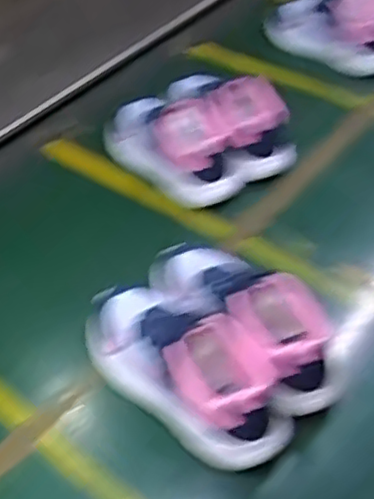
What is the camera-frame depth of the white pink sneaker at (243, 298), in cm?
69.8
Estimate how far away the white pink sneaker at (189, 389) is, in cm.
66.2
